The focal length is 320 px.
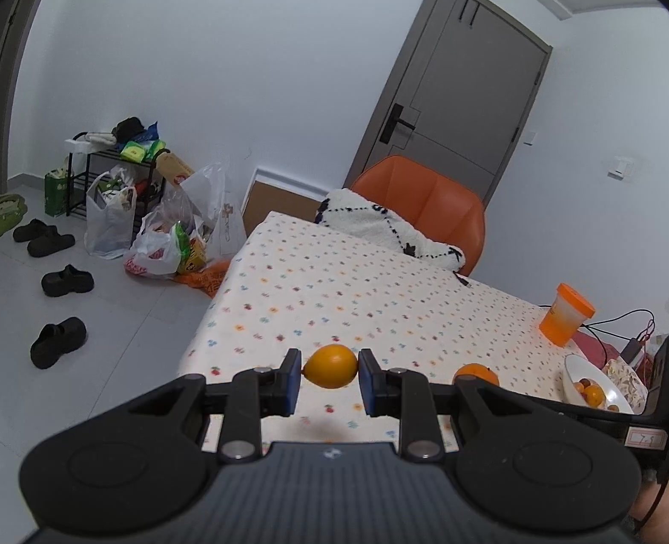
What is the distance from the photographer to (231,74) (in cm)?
136.7

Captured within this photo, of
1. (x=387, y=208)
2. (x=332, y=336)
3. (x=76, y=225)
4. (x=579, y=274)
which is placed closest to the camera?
(x=332, y=336)

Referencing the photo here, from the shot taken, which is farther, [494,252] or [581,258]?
[494,252]

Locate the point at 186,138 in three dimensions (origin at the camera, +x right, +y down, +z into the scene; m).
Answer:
(-0.813, -0.740, 1.503)

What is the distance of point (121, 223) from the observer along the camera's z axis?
4.134ft

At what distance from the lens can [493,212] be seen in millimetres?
1728

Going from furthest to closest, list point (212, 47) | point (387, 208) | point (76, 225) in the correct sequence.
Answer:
point (76, 225), point (212, 47), point (387, 208)

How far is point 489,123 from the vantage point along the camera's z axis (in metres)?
1.56

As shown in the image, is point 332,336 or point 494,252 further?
point 494,252

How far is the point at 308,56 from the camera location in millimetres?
1359

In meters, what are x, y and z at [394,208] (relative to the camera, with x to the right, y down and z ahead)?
(0.201, -0.212, 1.031)

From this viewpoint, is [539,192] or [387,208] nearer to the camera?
[387,208]

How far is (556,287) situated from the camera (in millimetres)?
1146

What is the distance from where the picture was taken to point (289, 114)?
150.9 cm

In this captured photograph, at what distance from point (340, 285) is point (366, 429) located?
206 mm

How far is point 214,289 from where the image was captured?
1415 mm

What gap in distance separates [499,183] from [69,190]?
260.7 cm

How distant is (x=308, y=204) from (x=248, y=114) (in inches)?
23.34

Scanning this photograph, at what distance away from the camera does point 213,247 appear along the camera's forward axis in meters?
1.44

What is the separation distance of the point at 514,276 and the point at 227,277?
4.969ft

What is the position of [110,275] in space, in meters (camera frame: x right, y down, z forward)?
(-1.049, 0.009, 1.214)

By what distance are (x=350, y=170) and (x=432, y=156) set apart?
0.48 m

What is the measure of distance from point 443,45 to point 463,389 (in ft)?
6.15
